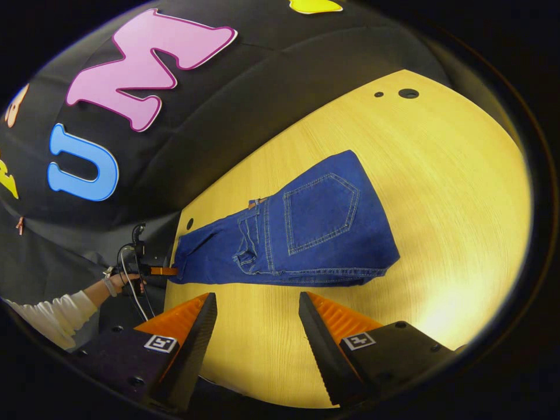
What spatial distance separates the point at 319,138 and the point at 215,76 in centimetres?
27.3

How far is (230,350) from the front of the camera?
0.284m

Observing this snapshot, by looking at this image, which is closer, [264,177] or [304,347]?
[304,347]

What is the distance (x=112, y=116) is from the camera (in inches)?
9.64

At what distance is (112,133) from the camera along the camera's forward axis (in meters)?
0.280

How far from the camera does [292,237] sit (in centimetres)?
28.5

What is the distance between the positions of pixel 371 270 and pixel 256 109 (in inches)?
16.95

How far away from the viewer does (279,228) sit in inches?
12.10

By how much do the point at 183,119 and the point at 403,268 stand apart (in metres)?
0.519

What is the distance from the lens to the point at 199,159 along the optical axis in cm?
47.6

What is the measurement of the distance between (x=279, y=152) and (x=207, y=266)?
0.382 m

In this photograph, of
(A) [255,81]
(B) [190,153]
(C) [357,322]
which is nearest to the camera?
(C) [357,322]

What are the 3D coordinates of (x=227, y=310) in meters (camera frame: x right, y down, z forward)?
(-0.108, 0.254, 0.346)

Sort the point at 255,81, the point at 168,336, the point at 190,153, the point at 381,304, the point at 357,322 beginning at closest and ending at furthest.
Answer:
1. the point at 168,336
2. the point at 357,322
3. the point at 381,304
4. the point at 255,81
5. the point at 190,153

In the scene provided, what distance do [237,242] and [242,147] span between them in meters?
0.297

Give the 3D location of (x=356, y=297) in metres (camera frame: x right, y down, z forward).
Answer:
(0.109, 0.132, 0.213)

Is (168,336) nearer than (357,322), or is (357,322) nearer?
(168,336)

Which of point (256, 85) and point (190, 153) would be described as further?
point (190, 153)

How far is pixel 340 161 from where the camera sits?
28.3 centimetres

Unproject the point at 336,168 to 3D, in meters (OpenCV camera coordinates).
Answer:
(0.091, -0.074, 0.280)

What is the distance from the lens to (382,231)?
0.214 meters

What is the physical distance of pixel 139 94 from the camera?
237 mm

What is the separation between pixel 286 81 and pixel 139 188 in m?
0.558
